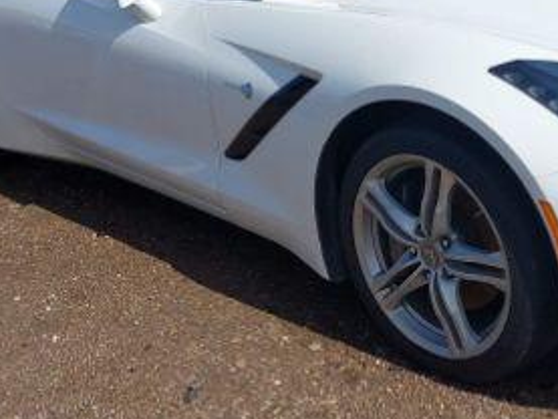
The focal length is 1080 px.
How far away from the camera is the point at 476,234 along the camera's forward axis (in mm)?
2698

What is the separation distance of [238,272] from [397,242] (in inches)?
35.0

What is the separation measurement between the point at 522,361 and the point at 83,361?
51.0 inches

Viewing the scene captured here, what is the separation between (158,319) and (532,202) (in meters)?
1.39

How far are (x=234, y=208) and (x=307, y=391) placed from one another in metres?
0.67

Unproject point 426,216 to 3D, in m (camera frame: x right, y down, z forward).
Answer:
(0.37, 0.02, 2.75)

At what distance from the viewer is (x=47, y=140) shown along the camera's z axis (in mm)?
4217

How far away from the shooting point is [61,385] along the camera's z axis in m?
3.12

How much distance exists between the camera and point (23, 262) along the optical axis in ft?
13.0

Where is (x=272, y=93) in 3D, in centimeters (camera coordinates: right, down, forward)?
(-2, -33, 305)

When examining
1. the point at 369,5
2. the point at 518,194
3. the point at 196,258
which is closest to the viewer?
the point at 518,194

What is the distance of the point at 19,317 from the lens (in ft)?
11.7

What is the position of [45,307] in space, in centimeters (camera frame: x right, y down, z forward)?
(-74, 30, 360)

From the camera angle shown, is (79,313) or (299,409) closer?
(299,409)

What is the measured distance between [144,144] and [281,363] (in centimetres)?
97

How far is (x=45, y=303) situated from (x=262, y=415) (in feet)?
3.56

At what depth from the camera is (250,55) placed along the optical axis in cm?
313

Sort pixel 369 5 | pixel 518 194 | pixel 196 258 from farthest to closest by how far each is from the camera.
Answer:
pixel 196 258 > pixel 369 5 > pixel 518 194

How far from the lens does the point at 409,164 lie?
2.73 metres

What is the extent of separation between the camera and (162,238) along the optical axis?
13.0 feet

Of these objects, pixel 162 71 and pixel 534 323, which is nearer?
pixel 534 323

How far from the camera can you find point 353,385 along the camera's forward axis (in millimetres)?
2901

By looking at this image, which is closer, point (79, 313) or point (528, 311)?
point (528, 311)
